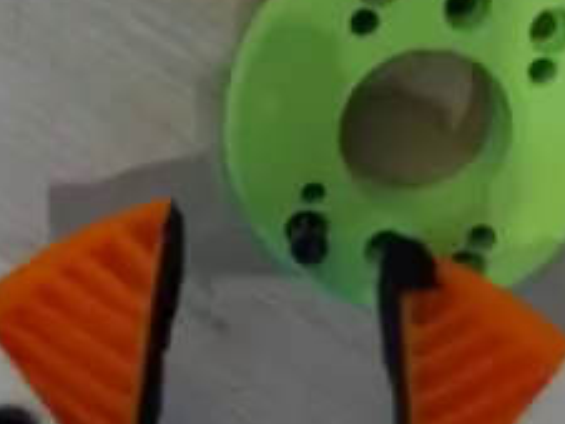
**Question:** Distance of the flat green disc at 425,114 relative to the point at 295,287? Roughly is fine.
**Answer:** around 0.06 m

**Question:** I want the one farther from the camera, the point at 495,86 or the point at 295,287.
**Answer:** the point at 295,287

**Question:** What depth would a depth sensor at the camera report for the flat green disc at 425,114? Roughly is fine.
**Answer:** around 0.22 m

